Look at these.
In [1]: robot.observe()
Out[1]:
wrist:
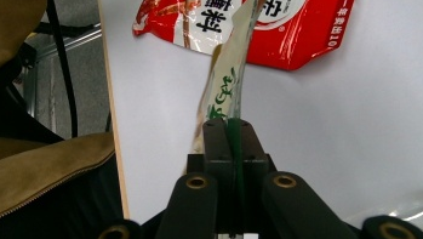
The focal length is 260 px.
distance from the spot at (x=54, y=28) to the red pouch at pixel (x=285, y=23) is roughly thirty centimetres
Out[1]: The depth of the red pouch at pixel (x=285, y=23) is twenty-five centimetres.
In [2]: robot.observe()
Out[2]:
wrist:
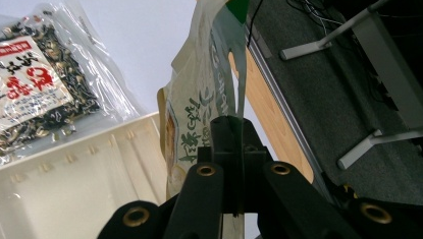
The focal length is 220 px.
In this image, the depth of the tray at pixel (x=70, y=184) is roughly twenty-six centimetres.
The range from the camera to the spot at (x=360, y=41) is one hundred forty centimetres.
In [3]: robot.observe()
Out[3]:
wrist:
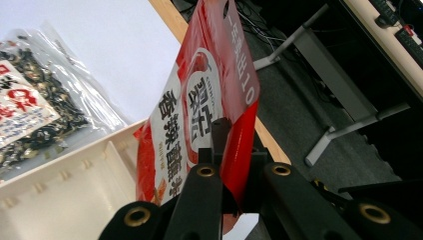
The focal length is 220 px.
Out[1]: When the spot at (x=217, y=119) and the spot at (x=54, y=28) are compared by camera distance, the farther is the spot at (x=54, y=28).
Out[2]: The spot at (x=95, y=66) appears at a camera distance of thirty centimetres.
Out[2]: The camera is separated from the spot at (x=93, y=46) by thirty-two centimetres.
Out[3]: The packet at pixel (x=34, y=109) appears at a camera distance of twenty-six centimetres.
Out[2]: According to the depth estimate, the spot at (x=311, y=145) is one hundred thirty-seven centimetres from the camera.
